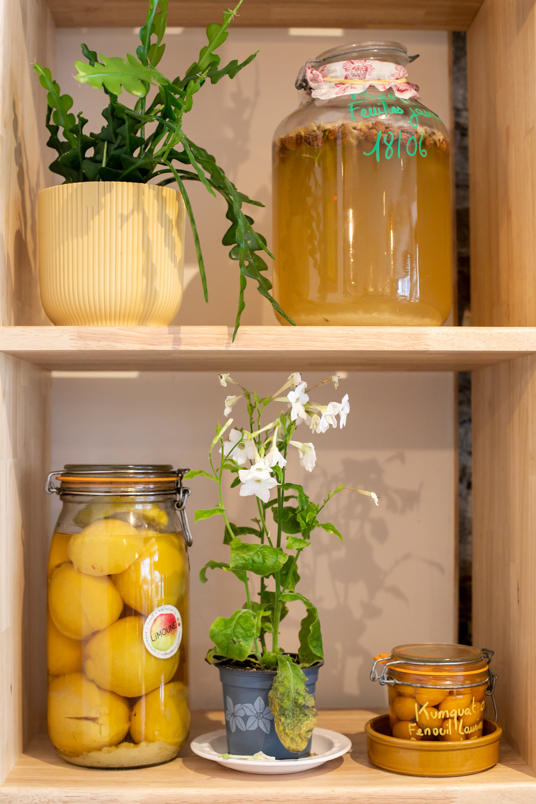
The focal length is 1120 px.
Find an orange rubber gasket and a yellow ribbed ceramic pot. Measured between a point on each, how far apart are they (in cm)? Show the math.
Orange rubber gasket: at (114, 479), depth: about 99.2 cm
Yellow ribbed ceramic pot: at (110, 252), depth: about 95.8 cm
Offset across the image: about 19.7 cm
Depth offset = 99.2 - 95.8 = 3.4 cm
Total distance = sqrt(offset across the image^2 + depth offset^2) = sqrt(19.7^2 + 3.4^2) = 20.0 cm
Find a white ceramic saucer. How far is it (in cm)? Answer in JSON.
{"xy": [318, 748], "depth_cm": 102.2}
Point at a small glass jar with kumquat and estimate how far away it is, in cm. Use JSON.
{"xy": [436, 690], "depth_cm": 98.1}
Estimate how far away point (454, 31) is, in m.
1.22
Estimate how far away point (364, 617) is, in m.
1.19
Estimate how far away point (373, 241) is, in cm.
99.9
